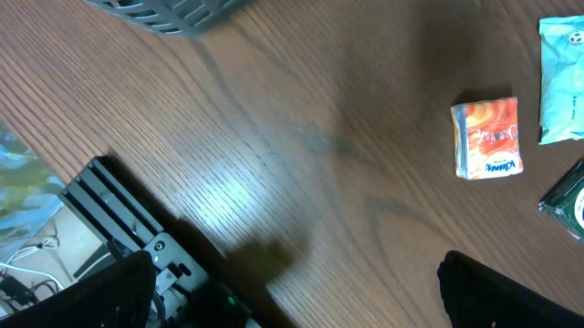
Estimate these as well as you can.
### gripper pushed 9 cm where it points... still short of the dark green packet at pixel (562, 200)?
yes

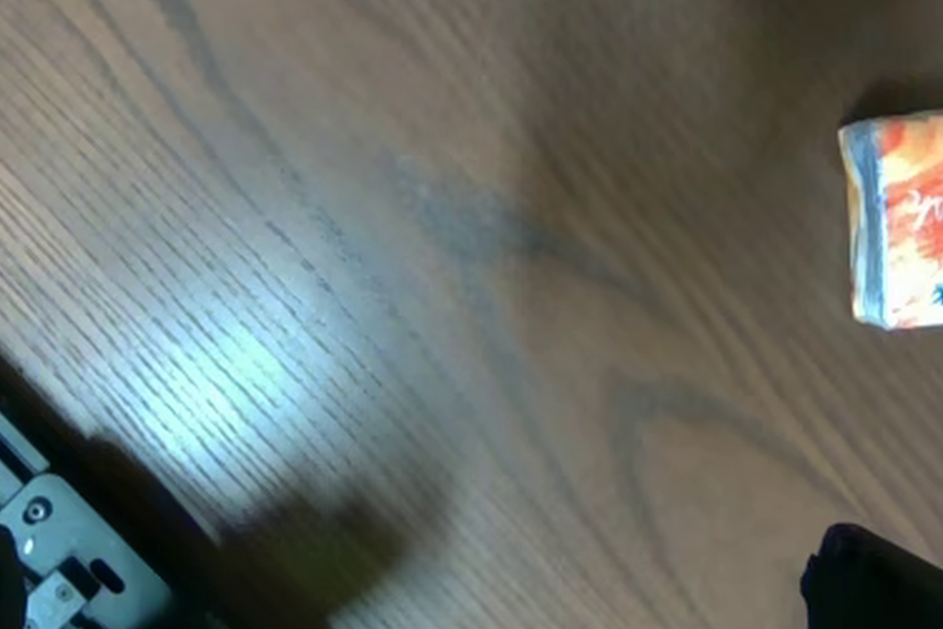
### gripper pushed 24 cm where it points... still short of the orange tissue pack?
no

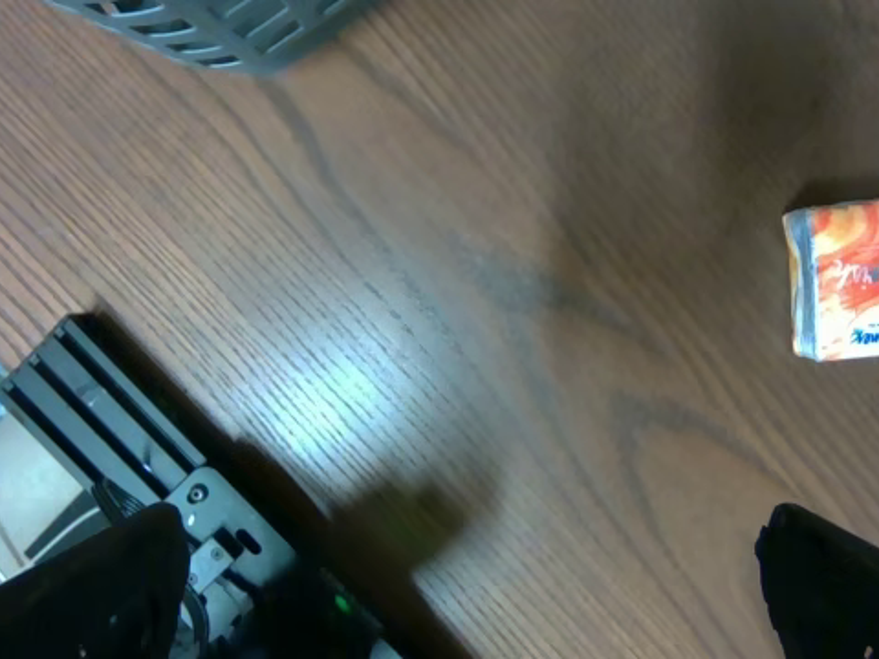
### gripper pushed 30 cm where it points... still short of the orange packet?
no

